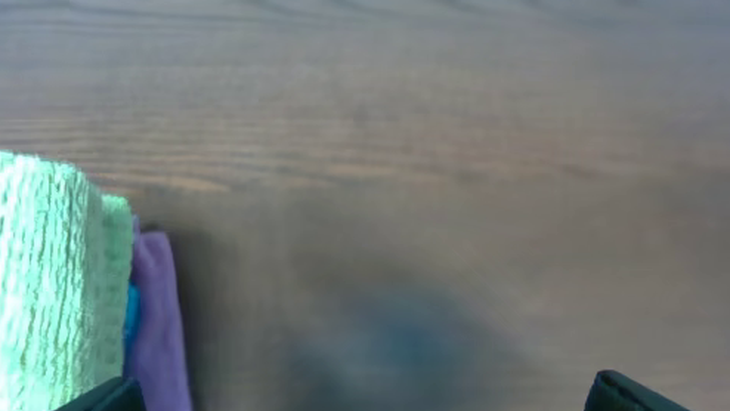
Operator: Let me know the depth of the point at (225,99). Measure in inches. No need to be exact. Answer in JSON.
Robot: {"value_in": 15}
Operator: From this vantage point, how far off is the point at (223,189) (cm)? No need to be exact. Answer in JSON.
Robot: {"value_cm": 33}
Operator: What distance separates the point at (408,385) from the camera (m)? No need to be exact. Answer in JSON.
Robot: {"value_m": 0.25}
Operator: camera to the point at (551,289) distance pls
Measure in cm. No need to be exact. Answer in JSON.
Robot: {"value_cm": 30}
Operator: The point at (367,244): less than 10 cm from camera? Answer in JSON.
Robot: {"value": false}
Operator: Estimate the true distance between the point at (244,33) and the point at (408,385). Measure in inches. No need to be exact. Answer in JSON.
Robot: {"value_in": 14}
